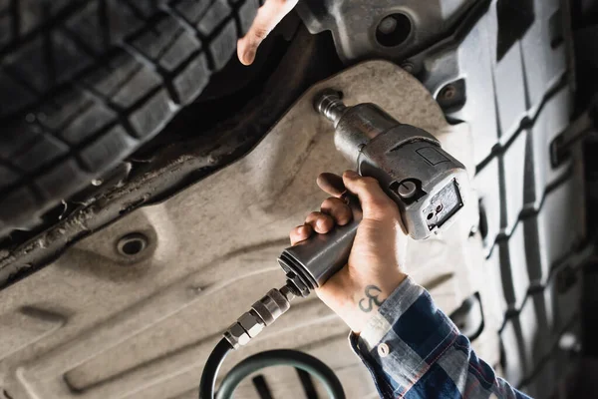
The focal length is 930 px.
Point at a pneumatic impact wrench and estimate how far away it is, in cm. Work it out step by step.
Location: (400, 181)
Edges: (234, 346), (428, 133)
Apparent size = sqrt((428 - 234)^2 + (346 - 133)^2) = 288 px
Real size: about 26.3 cm
Depth = focal length * real size / apparent size = 930 * 26.3 / 288 = 84.9 cm
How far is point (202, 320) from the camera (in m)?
1.003
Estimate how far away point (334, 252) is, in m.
0.846
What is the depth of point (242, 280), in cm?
99.2
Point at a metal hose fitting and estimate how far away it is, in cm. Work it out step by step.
Location: (259, 316)
Edges: (229, 342), (291, 289)
Apparent size = sqrt((291 - 229)^2 + (342 - 289)^2) = 82 px
Real size: about 7.6 cm
Depth = focal length * real size / apparent size = 930 * 7.6 / 82 = 86.2 cm
